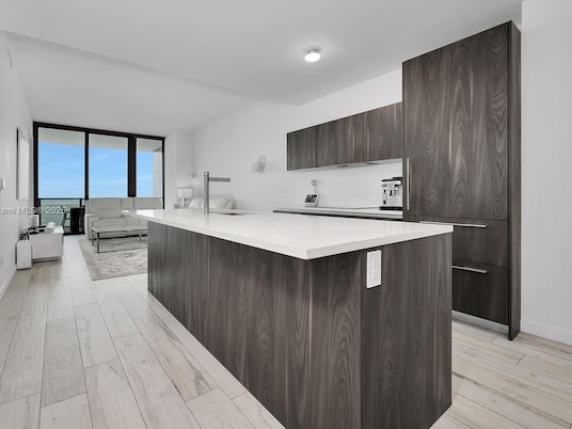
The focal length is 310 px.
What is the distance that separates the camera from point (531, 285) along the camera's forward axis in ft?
7.56

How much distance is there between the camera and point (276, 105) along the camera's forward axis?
208 inches

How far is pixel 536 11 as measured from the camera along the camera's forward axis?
7.30ft

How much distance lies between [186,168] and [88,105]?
2.96 meters

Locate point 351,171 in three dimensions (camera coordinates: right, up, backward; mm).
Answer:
(847, 570, -4043)

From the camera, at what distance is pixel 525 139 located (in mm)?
2281

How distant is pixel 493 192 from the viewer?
2245 mm

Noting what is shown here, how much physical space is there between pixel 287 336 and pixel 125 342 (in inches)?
53.4

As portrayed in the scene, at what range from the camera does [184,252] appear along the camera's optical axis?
2.23m

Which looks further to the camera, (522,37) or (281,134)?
(281,134)

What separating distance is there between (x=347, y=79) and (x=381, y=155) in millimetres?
1105

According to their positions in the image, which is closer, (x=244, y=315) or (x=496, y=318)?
(x=244, y=315)

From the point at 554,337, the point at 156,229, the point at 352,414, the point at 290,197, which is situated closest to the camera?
the point at 352,414

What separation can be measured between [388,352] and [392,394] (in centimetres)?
16

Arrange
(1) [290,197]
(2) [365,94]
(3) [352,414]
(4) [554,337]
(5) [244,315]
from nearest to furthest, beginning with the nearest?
(3) [352,414]
(5) [244,315]
(4) [554,337]
(2) [365,94]
(1) [290,197]

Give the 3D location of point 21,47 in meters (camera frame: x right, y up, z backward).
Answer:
(-2.92, 1.85, -3.21)

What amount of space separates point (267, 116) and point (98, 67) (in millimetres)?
2685

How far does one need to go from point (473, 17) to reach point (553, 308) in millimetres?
2251

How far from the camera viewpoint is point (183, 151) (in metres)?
7.95

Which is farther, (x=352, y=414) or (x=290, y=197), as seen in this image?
(x=290, y=197)

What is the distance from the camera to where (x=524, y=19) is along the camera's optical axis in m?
2.28

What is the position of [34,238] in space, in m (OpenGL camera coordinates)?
(-3.49, -0.33, -4.06)

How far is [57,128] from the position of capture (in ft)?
22.7
